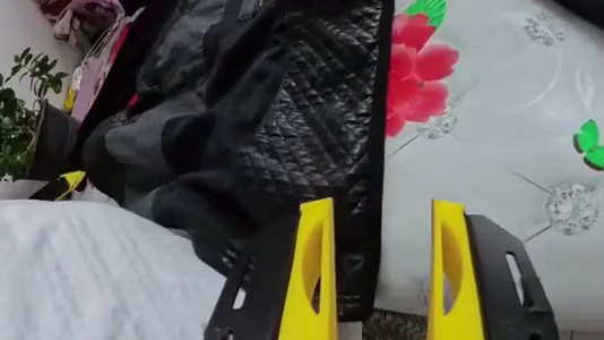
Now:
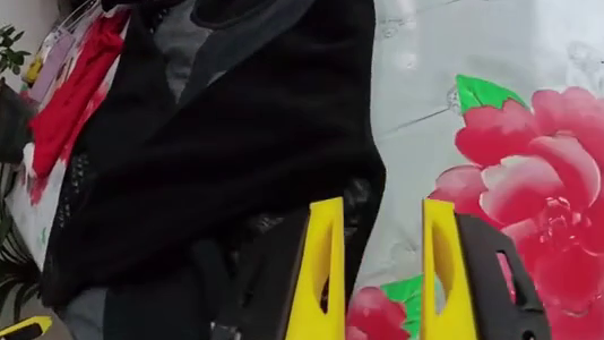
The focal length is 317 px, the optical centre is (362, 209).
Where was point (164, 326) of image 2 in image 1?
[238, 138]
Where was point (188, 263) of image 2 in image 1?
[254, 79]
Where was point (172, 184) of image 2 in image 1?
[231, 42]
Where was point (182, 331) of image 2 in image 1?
[255, 129]
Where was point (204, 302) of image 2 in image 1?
[271, 95]
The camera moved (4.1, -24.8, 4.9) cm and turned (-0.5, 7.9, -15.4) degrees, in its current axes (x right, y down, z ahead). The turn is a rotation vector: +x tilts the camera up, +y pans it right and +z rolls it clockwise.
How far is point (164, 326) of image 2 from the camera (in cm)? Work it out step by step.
Match in image 1: (238, 138)
Lens distortion: too large to triangulate
Estimated depth ≈ 27.9 cm
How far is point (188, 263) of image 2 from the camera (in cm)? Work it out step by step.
Match in image 1: (254, 79)
Lens distortion: too large to triangulate
Estimated depth ≈ 28.6 cm
